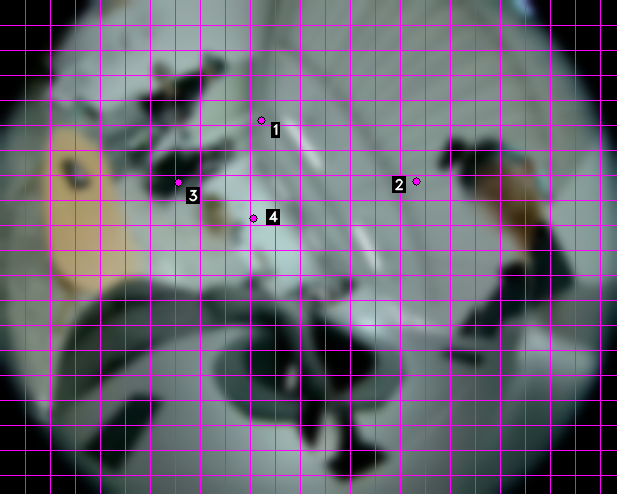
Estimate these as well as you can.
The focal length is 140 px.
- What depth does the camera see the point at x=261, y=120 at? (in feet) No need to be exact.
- That's 10 feet.
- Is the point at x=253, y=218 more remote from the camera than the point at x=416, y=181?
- yes
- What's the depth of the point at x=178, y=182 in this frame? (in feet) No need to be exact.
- 5 feet or so.
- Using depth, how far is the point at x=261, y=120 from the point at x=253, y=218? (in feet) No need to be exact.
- My estimate is 9 feet.
